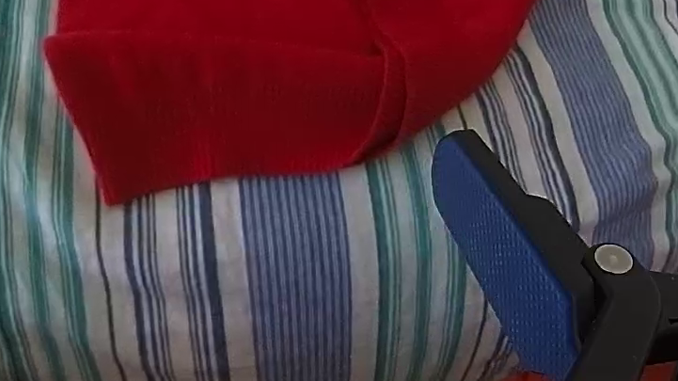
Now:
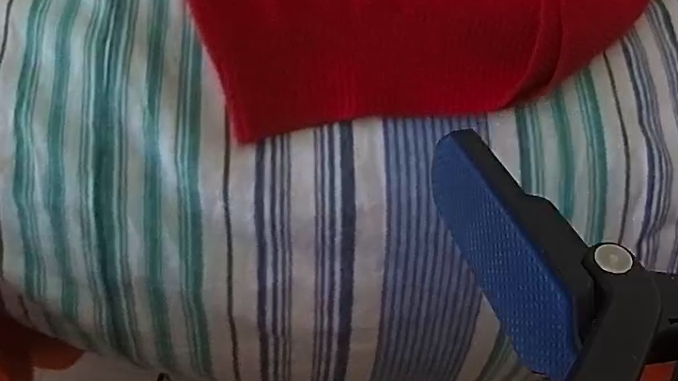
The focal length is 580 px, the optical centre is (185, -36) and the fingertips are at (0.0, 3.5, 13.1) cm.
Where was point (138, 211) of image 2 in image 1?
[24, 267]
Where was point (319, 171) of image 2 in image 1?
[182, 229]
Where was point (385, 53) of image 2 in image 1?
[236, 121]
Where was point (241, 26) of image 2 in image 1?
[104, 103]
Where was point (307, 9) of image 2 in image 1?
[162, 85]
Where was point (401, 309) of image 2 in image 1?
[273, 349]
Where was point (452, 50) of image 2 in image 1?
[300, 115]
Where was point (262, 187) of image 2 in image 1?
[131, 244]
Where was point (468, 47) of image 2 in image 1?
[315, 112]
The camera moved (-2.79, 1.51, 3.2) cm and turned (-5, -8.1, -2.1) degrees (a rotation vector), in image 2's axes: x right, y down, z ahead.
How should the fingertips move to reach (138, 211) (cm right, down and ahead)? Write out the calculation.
In image 1: (24, 267)
Lens distortion: too large to triangulate
Estimated depth ≈ 25.4 cm
Right of the camera ≈ -2.2 cm
Down from the camera ≈ 11.6 cm
From the fingertips = (right, down, depth) - fingertips = (-2.2, 11.6, 25.4) - (0.0, 3.5, 13.1) = (-2.2, 8.1, 12.3) cm
Between the fingers? no
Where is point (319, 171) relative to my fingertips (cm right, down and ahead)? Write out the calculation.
In image 1: (182, 229)
Lens distortion: too large to triangulate
Estimated depth ≈ 24.5 cm
Right of the camera ≈ 6.0 cm
Down from the camera ≈ 9.3 cm
From the fingertips = (right, down, depth) - fingertips = (6.0, 9.3, 24.5) - (0.0, 3.5, 13.1) = (6.0, 5.8, 11.4) cm
Between the fingers? no
